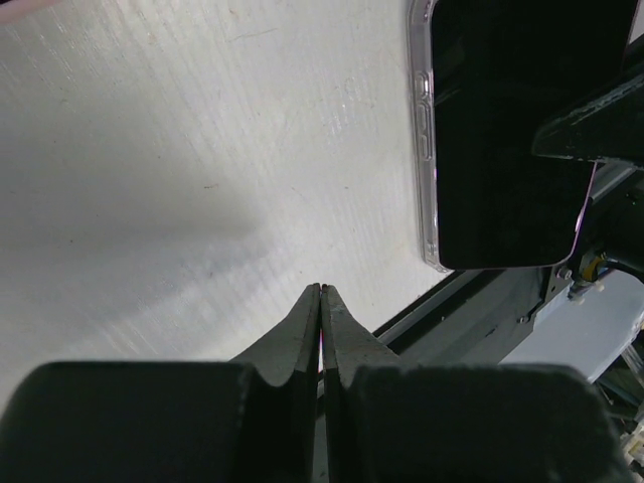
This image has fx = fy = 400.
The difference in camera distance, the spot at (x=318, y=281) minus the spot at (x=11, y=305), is 72 mm.
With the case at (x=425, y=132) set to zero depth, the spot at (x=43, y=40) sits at -78 mm.
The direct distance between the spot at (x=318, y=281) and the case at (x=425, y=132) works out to 82 mm.
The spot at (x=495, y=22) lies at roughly 148 mm from the camera.
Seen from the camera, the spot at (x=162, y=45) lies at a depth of 107 mm.
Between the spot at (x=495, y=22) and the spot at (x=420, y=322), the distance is 183 mm.
